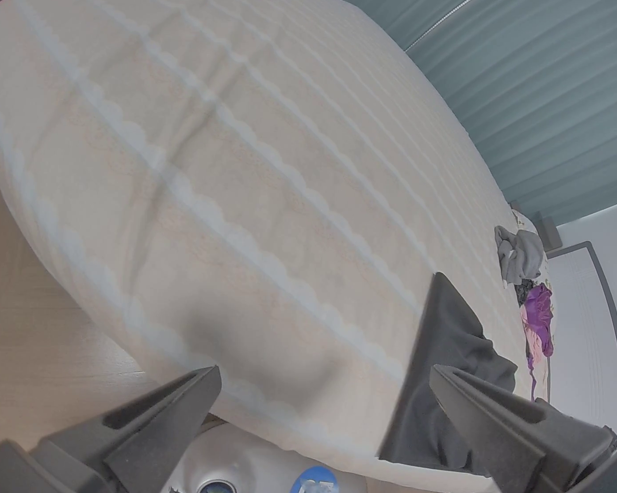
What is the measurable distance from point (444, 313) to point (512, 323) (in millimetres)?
473

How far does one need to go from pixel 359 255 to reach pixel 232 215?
0.114 m

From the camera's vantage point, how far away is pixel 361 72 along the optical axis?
37.6 centimetres

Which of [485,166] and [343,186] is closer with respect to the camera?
[343,186]

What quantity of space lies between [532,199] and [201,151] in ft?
6.897

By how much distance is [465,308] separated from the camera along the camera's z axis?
25.2cm

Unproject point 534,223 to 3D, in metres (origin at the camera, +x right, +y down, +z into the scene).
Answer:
(1.794, -0.219, 1.326)

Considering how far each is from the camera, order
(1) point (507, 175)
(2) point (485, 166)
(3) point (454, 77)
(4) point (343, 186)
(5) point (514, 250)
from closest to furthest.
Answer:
1. (4) point (343, 186)
2. (5) point (514, 250)
3. (2) point (485, 166)
4. (3) point (454, 77)
5. (1) point (507, 175)

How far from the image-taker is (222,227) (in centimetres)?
14.6

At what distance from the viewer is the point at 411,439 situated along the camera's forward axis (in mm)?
153

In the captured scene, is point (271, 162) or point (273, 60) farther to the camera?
point (273, 60)

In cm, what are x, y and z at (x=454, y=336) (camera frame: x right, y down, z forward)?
(16.3, 10.0, 21.4)

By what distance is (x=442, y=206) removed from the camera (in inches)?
14.16

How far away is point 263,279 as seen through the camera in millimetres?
149

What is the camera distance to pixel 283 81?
23.3 cm

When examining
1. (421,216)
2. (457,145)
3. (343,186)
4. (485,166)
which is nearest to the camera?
(343,186)

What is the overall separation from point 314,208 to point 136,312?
148mm

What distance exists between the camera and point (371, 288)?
200 mm

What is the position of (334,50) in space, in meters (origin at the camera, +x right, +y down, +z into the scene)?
(0.041, -0.366, 0.351)

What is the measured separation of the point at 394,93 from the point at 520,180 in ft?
5.096

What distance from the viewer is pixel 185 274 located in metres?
0.124

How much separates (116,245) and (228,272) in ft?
0.223

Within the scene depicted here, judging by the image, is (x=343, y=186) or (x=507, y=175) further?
(x=507, y=175)
